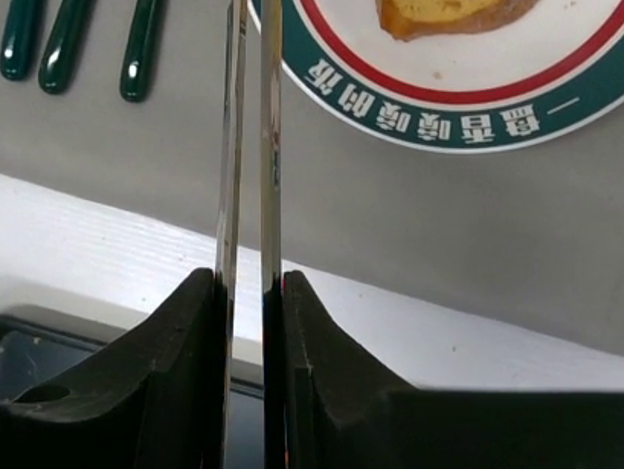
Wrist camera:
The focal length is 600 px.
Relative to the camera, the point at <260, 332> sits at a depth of 31.6 centimeters.
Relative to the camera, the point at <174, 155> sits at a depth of 29.3 centimeters.
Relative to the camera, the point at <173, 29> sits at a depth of 28.5 centimeters.
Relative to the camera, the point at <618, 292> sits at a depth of 27.9 centimeters.
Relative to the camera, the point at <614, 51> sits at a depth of 25.4 centimeters.
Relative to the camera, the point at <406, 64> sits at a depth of 27.1 centimeters.
